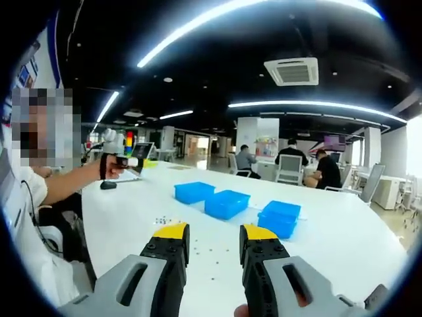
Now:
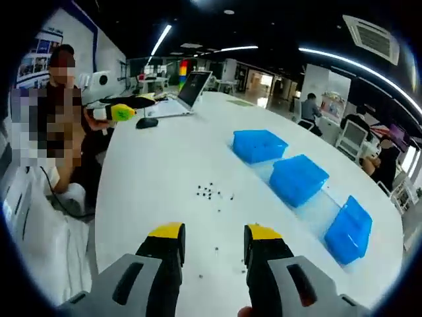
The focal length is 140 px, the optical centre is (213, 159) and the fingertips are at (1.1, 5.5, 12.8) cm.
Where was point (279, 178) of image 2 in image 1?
[210, 206]
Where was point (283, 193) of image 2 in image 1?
[215, 214]
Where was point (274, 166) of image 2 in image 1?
[205, 201]
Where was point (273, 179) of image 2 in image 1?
[207, 208]
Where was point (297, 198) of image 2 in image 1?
[226, 214]
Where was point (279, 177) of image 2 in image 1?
[210, 206]
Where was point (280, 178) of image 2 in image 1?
[211, 206]
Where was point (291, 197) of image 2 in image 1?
[221, 215]
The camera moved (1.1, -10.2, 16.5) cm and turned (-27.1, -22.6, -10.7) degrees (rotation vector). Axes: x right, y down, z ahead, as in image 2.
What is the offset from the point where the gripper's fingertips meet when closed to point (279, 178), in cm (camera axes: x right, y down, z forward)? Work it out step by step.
Match in image 1: (210, 206)
Lens distortion: small
With the camera's turn undone = (210, 206) rotated by (27.1, 22.6, 10.7) degrees = (265, 142)
Shift in y = 142 − 178 = -36 px
Pixels from centre = 142 − 159 = -17 px
Depth = (focal length × move down − pixels from centre × move ahead) / shift = (140 × (-10.2) − (-17) × 16.5) / (-36) = (-1428 − (-280.5)) / (-36) = -1147.5 / (-36) = 31.9 cm
Right of the camera ≈ 16.4 cm
Down from the camera ≈ 4.7 cm
Offset = (right, down, depth) − fingertips = (16.4, 4.7, 31.9) − (1.1, 5.5, 12.8) = (15.3, -0.8, 19.1) cm
Would closing now pinch that exact spot? no
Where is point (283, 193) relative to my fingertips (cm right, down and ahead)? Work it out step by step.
Match in image 1: (215, 214)
Lens distortion: significant, but it mostly cancels in the depth
With the camera's turn undone = (215, 214) rotated by (27.1, 22.6, 10.7) degrees = (268, 151)
Shift in y = 151 − 193 = -42 px
Pixels from centre = 151 − 159 = -8 px
Depth = (focal length × move down − pixels from centre × move ahead) / shift = (140 × (-10.2) − (-8) × 16.5) / (-42) = (-1428 − (-132)) / (-42) = -1296 / (-42) = 30.9 cm
Right of the camera ≈ 17.1 cm
Down from the camera ≈ 8.3 cm
Offset = (right, down, depth) − fingertips = (17.1, 8.3, 30.9) − (1.1, 5.5, 12.8) = (16.0, 2.8, 18.1) cm
Would closing now pinch that exact spot? no
